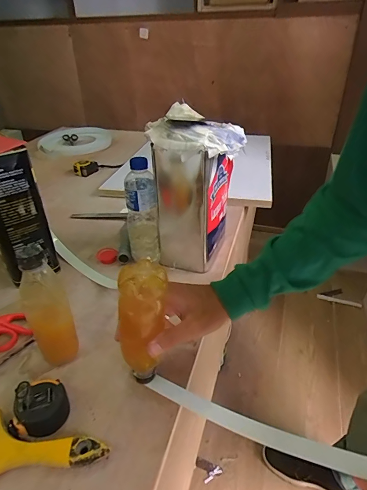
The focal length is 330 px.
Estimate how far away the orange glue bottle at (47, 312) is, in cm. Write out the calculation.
Edges: (25, 245), (65, 364)
Real size ≈ 16.4 cm
Apparent size = √((65 - 25)² + (364 - 245)²) = 126 px
Distance = focal length × real size / apparent size = 330 × 16.4 / 126 = 43.0 cm
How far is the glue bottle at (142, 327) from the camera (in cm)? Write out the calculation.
Edges: (142, 259), (142, 382)
Real size ≈ 14.2 cm
Apparent size = 382 - 259 = 123 px
Distance = focal length × real size / apparent size = 330 × 14.2 / 123 = 38.1 cm
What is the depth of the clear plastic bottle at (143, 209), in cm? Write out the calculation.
Edges: (137, 156), (145, 259)
Real size ≈ 19.7 cm
Apparent size = √((145 - 137)² + (259 - 156)²) = 103 px
Distance = focal length × real size / apparent size = 330 × 19.7 / 103 = 63.1 cm
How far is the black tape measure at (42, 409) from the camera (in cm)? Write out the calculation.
Edges: (13, 409), (70, 409)
Real size ≈ 6.8 cm
Apparent size = 70 - 13 = 57 px
Distance = focal length × real size / apparent size = 330 × 6.8 / 57 = 39.4 cm
